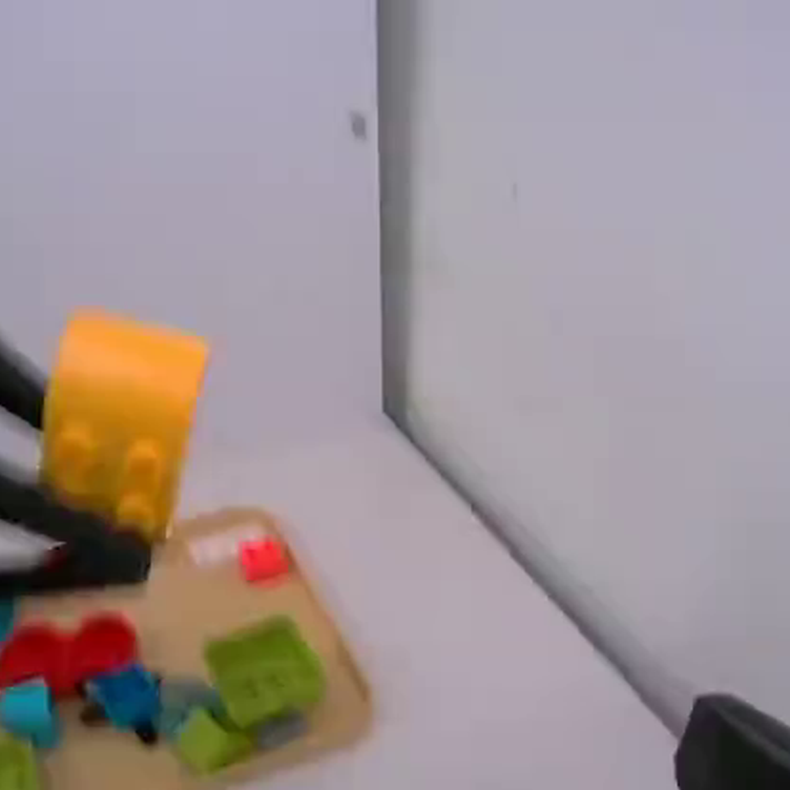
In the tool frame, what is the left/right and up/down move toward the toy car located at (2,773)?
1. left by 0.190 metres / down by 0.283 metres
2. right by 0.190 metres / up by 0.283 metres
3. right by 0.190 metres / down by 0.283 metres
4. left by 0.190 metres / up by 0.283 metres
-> 1
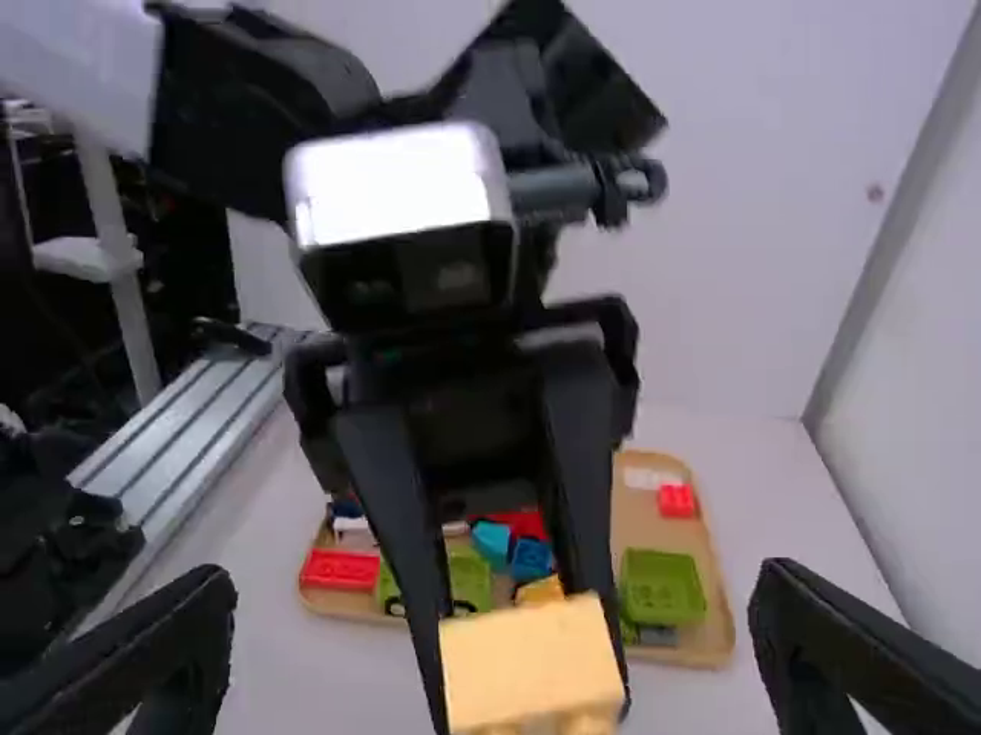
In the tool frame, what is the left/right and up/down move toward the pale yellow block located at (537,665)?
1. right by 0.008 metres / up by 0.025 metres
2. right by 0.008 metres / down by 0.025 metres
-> 2
